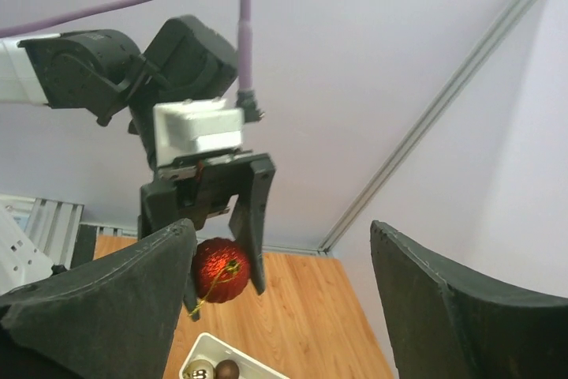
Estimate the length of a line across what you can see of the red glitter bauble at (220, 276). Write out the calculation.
Actual size ≈ 5.4 cm
Edges: (220, 238), (220, 302)
Size in the image = 302 - 238 = 64 px
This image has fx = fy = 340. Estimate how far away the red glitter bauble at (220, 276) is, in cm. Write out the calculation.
Depth = focal length * actual size / size in the image = 340 * 5.4 / 64 = 28.7 cm
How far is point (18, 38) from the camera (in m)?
0.29
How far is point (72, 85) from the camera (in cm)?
28.7
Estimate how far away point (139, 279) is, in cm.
9.7
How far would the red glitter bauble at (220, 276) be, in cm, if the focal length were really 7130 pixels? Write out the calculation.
Depth = focal length * actual size / size in the image = 7130 * 5.4 / 64 = 601.6 cm
